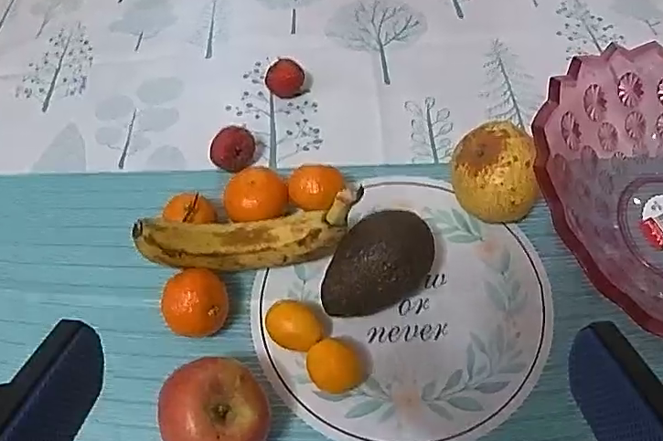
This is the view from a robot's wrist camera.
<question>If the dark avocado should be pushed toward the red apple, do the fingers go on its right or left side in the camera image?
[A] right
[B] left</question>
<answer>A</answer>
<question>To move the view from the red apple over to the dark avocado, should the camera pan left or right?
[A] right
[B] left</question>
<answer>A</answer>
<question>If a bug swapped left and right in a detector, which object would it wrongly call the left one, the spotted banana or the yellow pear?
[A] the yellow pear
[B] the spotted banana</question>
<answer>A</answer>
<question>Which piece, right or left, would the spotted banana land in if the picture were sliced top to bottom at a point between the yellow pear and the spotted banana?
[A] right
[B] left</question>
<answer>B</answer>
